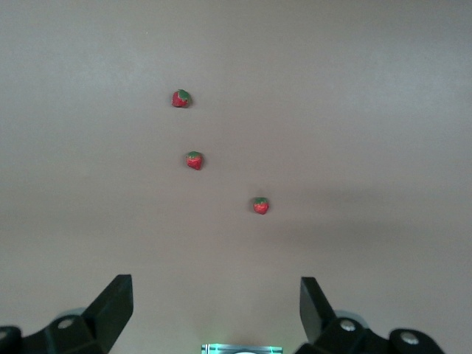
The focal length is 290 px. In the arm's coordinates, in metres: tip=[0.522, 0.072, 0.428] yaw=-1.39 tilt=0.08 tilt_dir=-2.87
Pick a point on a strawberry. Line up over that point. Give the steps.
Strawberry: at (194, 158)
Where the gripper would land: (228, 167)
Offset right in the image ≈ -0.068 m
Offset up in the image ≈ 0.023 m
Image right, in the arm's axes = (cos(yaw), sin(yaw)) = (cos(-1.39), sin(-1.39)) = (0.180, -0.984)
Image up, in the arm's axes = (-sin(yaw), cos(yaw)) = (0.984, 0.180)
Move = offset right × image right + offset up × image up = -0.068 × (0.180, -0.984) + 0.023 × (0.984, 0.180) = (0.010, 0.071) m
Goal = tip + move = (0.522, 0.072) + (0.010, 0.071) = (0.532, 0.143) m
Distance to move = √(0.010² + 0.071²) = 0.072 m
Already lined up (within 0.02 m)? 0.072 ≥ 0.02, so no
